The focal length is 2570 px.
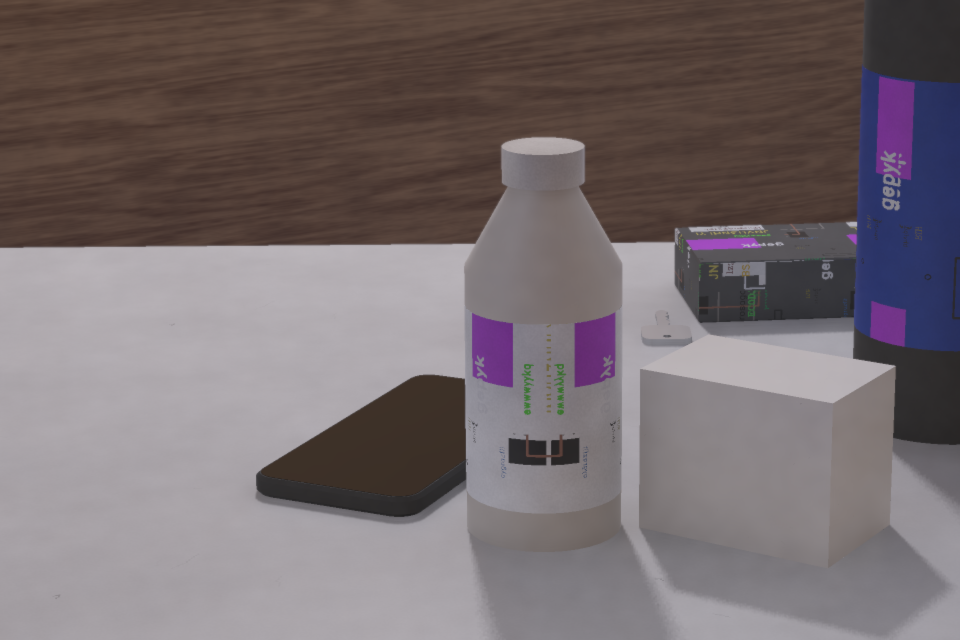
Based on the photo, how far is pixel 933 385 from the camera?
1.05 m

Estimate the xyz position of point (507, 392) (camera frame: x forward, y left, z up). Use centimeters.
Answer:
(92.7, -1.0, -2.6)

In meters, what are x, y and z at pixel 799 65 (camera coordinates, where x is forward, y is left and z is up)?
(3.857, -0.479, 0.382)

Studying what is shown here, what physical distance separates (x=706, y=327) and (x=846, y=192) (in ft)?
9.13

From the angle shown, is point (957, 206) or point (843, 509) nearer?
point (843, 509)

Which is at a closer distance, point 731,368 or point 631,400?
point 731,368

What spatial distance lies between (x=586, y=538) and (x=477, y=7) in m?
2.67

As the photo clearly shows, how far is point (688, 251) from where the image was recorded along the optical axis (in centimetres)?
124.6

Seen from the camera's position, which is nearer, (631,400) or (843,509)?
(843,509)

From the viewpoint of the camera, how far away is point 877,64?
3.380ft

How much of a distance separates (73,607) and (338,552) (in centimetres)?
10.3

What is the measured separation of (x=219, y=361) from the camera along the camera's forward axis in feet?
3.85

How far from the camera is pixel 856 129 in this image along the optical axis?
3938 mm

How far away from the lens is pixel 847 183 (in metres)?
3.96

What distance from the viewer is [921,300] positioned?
1.04m

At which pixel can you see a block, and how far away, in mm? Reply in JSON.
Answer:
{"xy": [766, 448], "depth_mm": 924}

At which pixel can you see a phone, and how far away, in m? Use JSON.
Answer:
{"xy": [381, 453], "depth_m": 1.023}

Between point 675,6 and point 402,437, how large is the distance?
9.012ft

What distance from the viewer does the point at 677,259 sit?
50.35 inches
